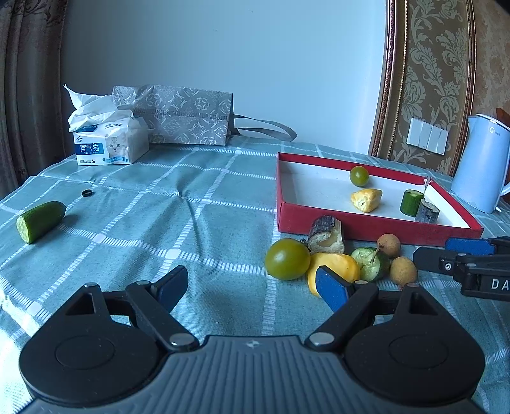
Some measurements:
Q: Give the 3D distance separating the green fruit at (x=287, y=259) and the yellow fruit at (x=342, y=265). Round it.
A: 4 centimetres
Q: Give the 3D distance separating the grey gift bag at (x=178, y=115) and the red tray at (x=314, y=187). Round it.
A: 33 centimetres
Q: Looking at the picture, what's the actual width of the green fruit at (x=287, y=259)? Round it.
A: 3 centimetres
